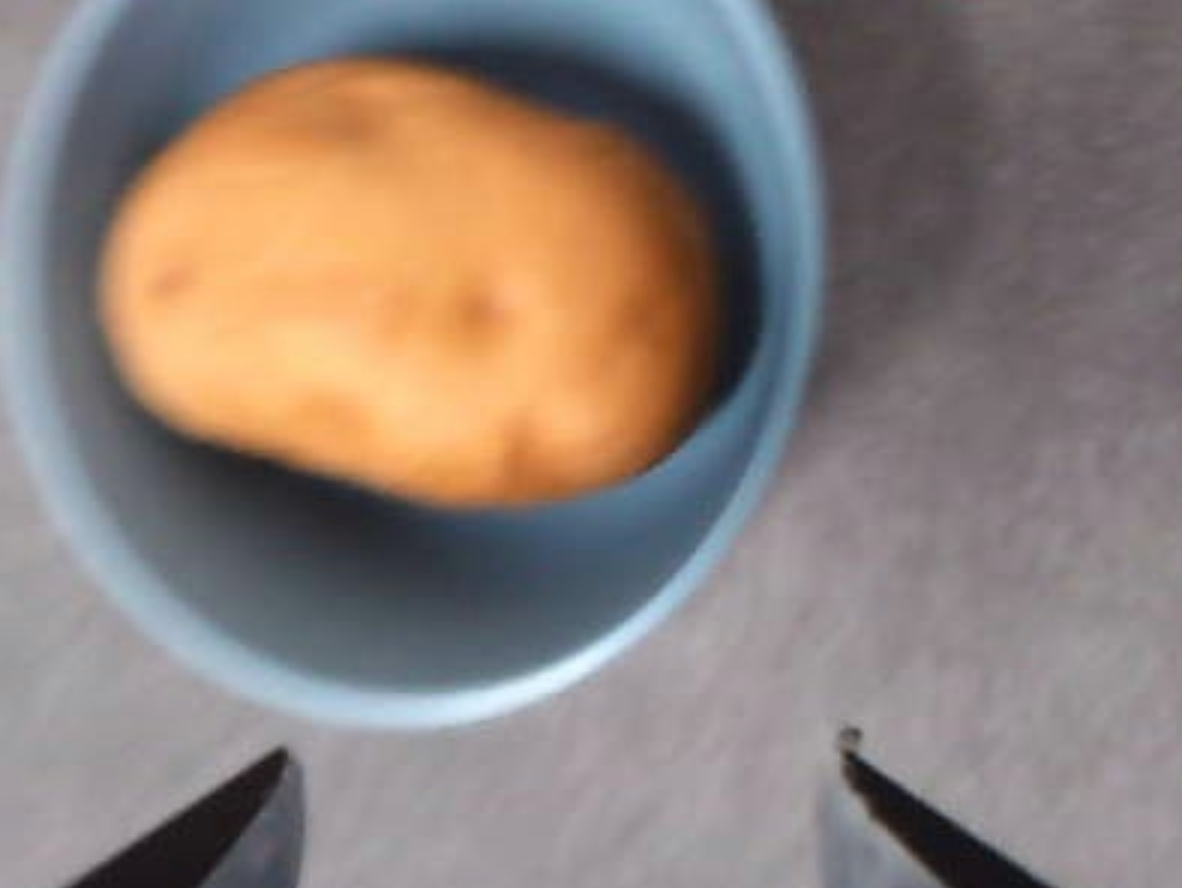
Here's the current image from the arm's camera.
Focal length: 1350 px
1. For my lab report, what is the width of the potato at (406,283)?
A gripper closing on the potato at (406,283) needs an opening of about 2.3 inches.
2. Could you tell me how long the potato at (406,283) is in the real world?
The overall length of the potato at (406,283) works out to 3.4 inches.
